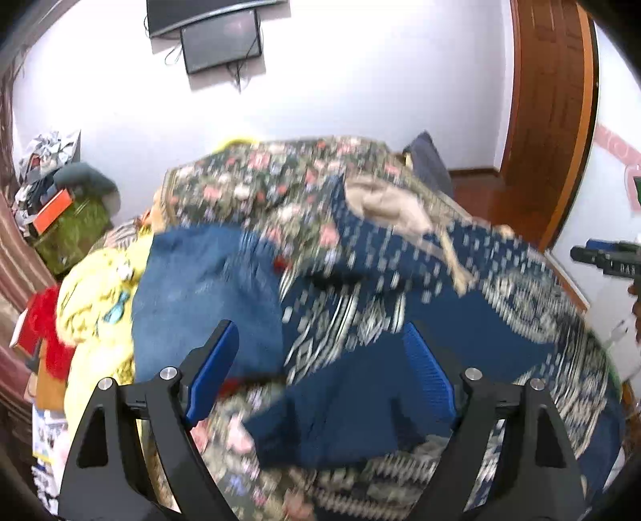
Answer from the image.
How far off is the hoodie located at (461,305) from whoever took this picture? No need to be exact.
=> ~11 in
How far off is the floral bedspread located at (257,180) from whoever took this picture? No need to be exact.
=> ~22 in
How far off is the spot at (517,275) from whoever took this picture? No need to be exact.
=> ~12 in
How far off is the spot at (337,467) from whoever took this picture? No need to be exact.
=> ~6 in
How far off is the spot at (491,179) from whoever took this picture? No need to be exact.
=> ~66 in
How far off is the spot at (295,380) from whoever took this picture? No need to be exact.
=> ~8 in
